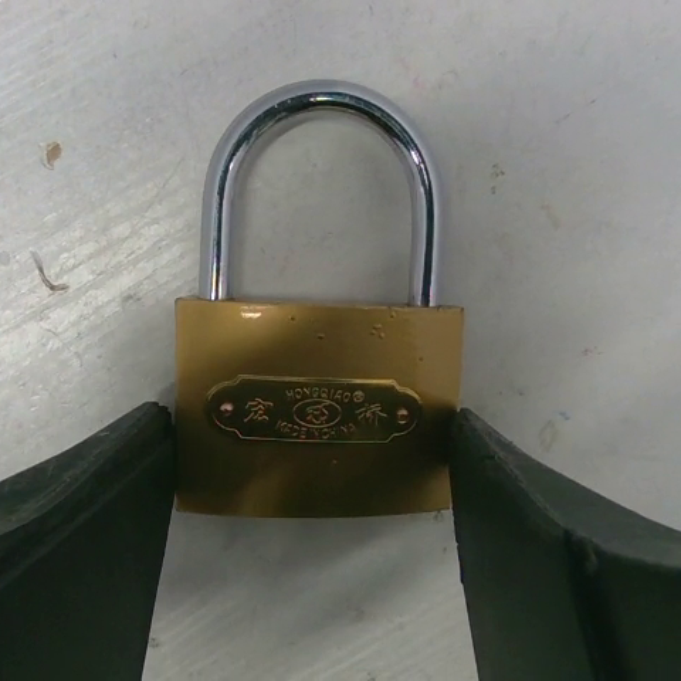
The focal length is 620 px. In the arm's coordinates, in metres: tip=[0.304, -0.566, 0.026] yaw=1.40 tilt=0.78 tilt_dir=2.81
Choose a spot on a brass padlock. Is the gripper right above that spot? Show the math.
Brass padlock: at (318, 383)
Going straight down, the gripper lands at: (309, 417)
Offset right in the image ≈ 0.000 m
Offset up in the image ≈ 0.010 m
Image right, in the arm's axes = (cos(yaw), sin(yaw)) = (cos(1.40), sin(1.40)) = (0.170, 0.985)
Image up, in the arm's axes = (-sin(yaw), cos(yaw)) = (-0.985, 0.170)
Move = offset right · image right + offset up · image up = 0.000 · (0.170, 0.985) + 0.010 · (-0.985, 0.170) = (-0.010, 0.002) m
Goal = tip + move = (0.304, -0.566) + (-0.010, 0.002) = (0.294, -0.564) m
Length of the move = √((-0.010)² + 0.002²) = 0.010 m
Lined up (within 0.02 m)? 0.010 < 0.02, so yes
